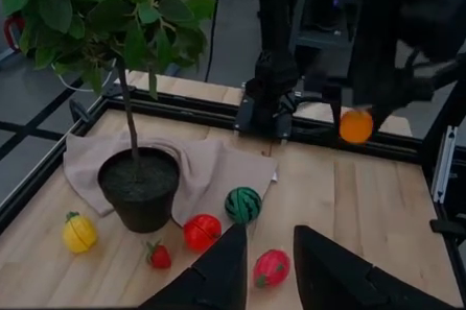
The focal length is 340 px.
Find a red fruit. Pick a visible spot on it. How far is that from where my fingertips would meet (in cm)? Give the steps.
Where the fingertips would meet: at (271, 245), depth ≈ 11.0 cm
Red fruit: at (270, 271), depth ≈ 47.7 cm
Forward = object depth - fingertip depth = 47.7 - 11.0 = 36.7 cm
Right of the fingertips ≈ 3.1 cm
Down from the fingertips ≈ 10.2 cm
Straight-line distance = √(forward² + right² + down²) = √(36.7² + 3.1² + 10.2²) = 38.2 cm
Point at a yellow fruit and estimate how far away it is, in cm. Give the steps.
Location: (78, 234)
Edges: (66, 221), (91, 246)
Size in the image = √((91 - 66)² + (246 - 221)²) = 35 px
Real size ≈ 5.3 cm
Distance = focal length · real size / size in the image = 340 · 5.3 / 35 = 51.5 cm
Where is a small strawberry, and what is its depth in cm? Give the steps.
Location: (158, 254)
Edges: (158, 241), (159, 267)
Size in the image = √((159 - 158)² + (267 - 241)²) = 26 px
Real size ≈ 3.8 cm
Distance = focal length · real size / size in the image = 340 · 3.8 / 26 = 49.7 cm
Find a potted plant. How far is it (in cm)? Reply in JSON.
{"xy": [90, 32], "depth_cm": 28.3}
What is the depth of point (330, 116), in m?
0.825
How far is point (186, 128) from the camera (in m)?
0.754
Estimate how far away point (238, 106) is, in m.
0.799
